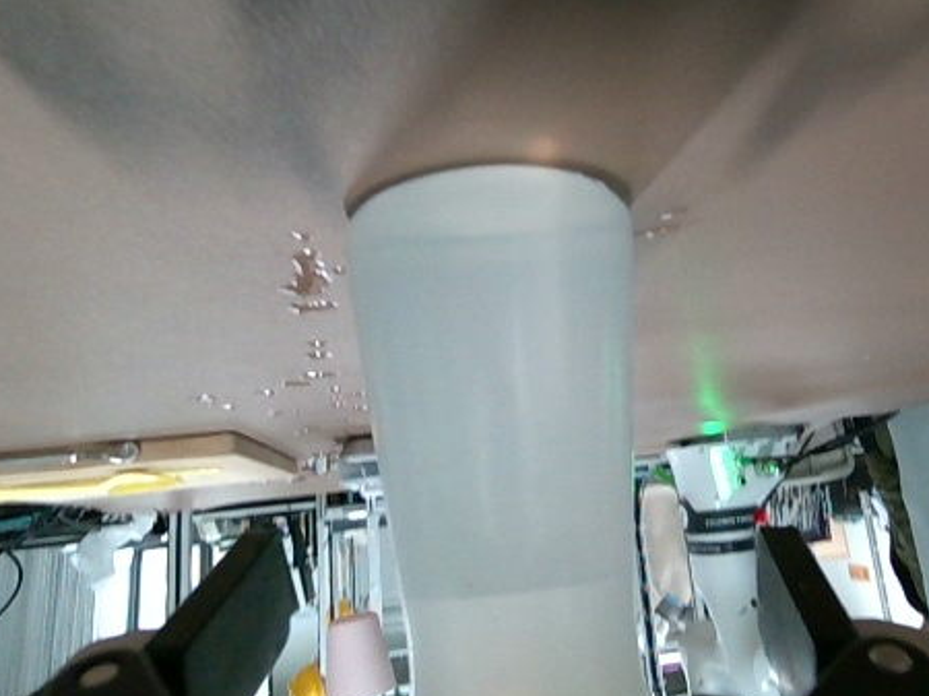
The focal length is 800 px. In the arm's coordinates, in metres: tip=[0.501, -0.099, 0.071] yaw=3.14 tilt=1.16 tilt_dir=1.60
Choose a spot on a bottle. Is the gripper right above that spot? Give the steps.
Bottle: at (500, 430)
Spot straight below the gripper: (514, 410)
Gap right in the picture ≈ -0.004 m
Gap up in the picture ≈ -0.003 m
Picture right, in the arm's axes = (cos(yaw), sin(yaw)) = (cos(3.14), sin(3.14)) = (-1.000, 0.002)
Picture up, in the arm's axes = (-sin(yaw), cos(yaw)) = (-0.002, -1.000)
Move = gap right · picture right + gap up · picture up = -0.004 · (-1.000, 0.002) + (-0.003) · (-0.002, -1.000) = (0.004, 0.003) m
New position = tip + move = (0.501, -0.099) + (0.004, 0.003) = (0.505, -0.096) m
Distance to move = √(0.004² + 0.003²) = 0.005 m
Lined up (within 0.02 m)? 0.005 < 0.02, so yes
